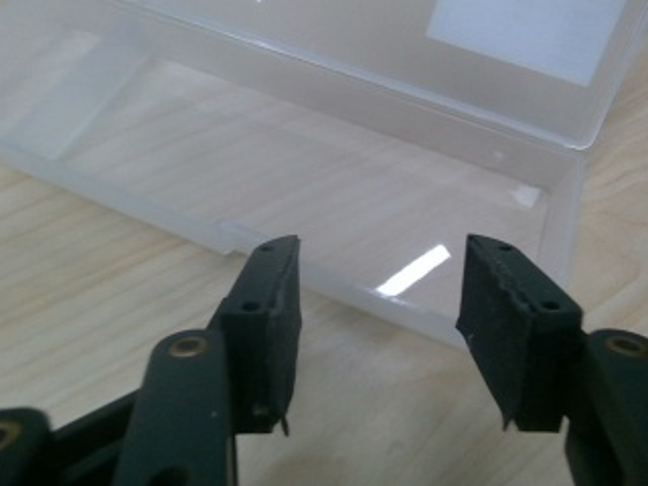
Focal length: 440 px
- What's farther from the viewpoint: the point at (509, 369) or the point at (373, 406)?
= point at (373, 406)
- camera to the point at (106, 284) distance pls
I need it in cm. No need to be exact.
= 14
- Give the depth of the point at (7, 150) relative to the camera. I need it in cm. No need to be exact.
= 16
